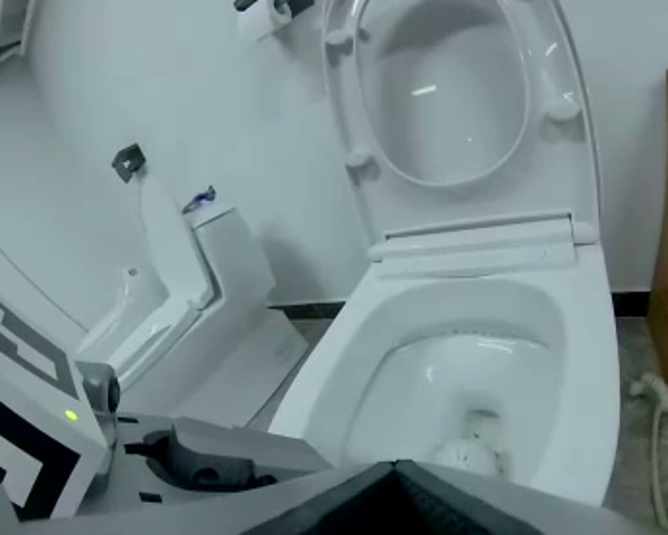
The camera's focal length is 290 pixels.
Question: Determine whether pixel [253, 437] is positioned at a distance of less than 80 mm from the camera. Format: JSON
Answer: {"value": false}

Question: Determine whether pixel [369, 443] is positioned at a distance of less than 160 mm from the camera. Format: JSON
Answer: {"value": false}

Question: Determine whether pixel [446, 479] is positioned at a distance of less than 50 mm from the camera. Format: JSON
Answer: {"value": false}

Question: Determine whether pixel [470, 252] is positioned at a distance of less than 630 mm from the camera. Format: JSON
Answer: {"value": true}

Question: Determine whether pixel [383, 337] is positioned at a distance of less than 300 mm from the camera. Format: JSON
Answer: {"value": false}

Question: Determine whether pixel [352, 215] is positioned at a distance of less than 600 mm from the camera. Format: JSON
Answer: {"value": false}

